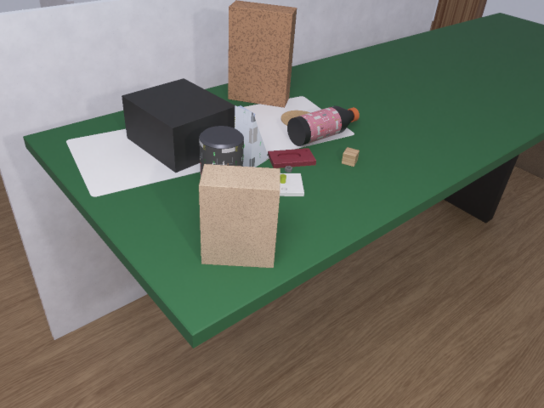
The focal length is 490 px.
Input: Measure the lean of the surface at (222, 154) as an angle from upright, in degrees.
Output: 0°
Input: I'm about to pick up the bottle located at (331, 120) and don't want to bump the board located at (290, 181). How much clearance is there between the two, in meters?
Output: 0.100 m
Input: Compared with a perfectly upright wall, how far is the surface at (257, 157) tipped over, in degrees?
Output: 0°
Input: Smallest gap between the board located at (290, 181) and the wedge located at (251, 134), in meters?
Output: 0.047 m
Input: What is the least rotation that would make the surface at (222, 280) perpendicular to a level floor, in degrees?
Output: 90°
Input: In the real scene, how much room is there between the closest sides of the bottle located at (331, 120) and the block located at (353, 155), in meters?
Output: 0.064 m
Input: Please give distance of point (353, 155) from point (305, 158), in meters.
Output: 0.093 m
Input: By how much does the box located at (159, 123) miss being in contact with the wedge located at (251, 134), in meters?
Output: 0.032 m
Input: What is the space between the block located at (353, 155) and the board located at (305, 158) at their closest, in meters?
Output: 0.053 m
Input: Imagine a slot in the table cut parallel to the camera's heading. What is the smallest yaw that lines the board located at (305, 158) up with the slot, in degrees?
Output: 73°
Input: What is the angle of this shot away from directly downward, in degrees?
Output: 54°
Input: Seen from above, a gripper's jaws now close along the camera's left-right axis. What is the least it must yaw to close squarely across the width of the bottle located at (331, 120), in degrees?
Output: 51°
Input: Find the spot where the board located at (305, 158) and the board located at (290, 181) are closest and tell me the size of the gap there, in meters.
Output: 0.028 m
